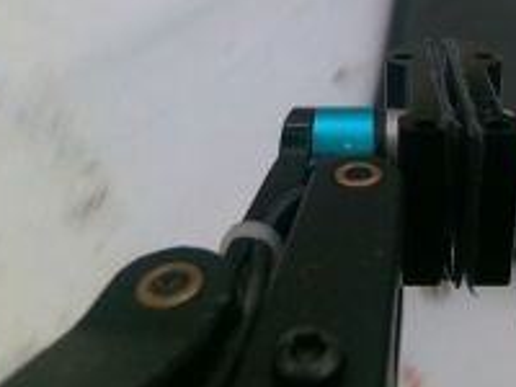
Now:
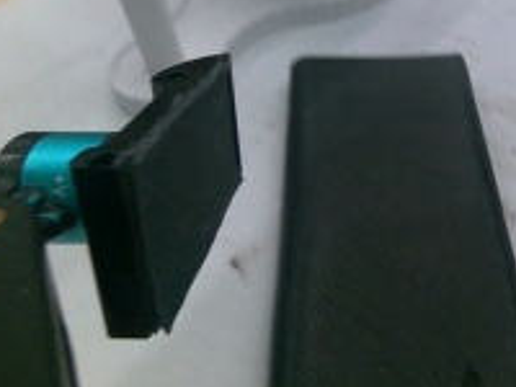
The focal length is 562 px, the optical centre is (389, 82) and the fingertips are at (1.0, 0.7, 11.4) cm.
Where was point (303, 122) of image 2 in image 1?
out of view
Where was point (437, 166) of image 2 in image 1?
out of view
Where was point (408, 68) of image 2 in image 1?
out of view
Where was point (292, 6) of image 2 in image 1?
out of view
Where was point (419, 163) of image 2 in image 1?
[510, 28]
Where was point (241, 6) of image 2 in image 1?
out of view
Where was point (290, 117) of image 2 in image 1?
out of view
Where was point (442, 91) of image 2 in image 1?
out of view
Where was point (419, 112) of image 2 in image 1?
out of view
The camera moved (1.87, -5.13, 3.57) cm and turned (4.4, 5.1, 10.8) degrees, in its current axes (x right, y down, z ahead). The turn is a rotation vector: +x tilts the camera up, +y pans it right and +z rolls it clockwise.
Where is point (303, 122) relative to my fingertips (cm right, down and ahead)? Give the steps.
In image 1: out of view, so can't triangulate
Depth by eye: about 26.4 cm
Right of the camera = (x - centre x) * depth / focal length = (303 - 389) * 26.4 / 562 = -4.0 cm
Down from the camera = (y - centre y) * depth / focal length = (122 - 82) * 26.4 / 562 = 1.9 cm
From the fingertips = (right, down, depth) - fingertips = (-4.0, 1.9, 26.4) - (1.0, 0.7, 11.4) = (-5.0, 1.2, 15.0) cm
Would closing now pinch that exact spot? no
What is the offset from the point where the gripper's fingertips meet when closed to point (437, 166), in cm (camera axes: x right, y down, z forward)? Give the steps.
In image 1: out of view, so can't triangulate
Depth by eye: about 25.0 cm
Right of the camera = (x - centre x) * depth / focal length = (437 - 389) * 25.0 / 562 = 2.1 cm
Down from the camera = (y - centre y) * depth / focal length = (166 - 82) * 25.0 / 562 = 3.7 cm
From the fingertips = (right, down, depth) - fingertips = (2.1, 3.7, 25.0) - (1.0, 0.7, 11.4) = (1.1, 3.0, 13.6) cm
Would closing now pinch that exact spot? no
